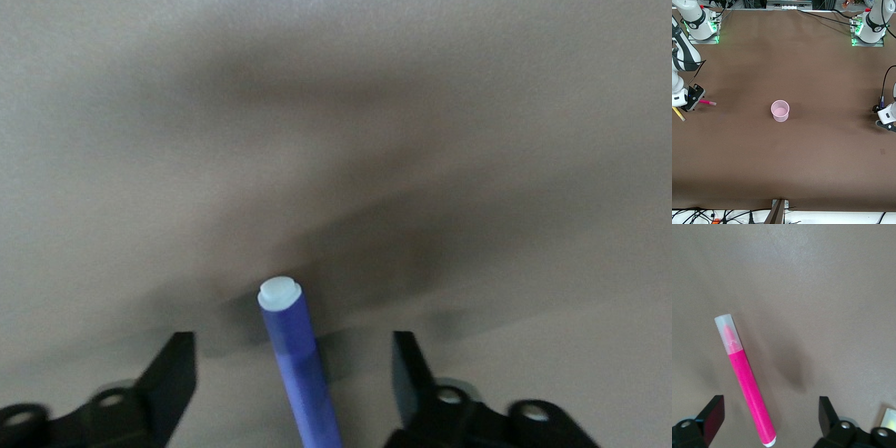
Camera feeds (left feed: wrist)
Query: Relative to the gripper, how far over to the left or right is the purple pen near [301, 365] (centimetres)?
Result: right 0.4
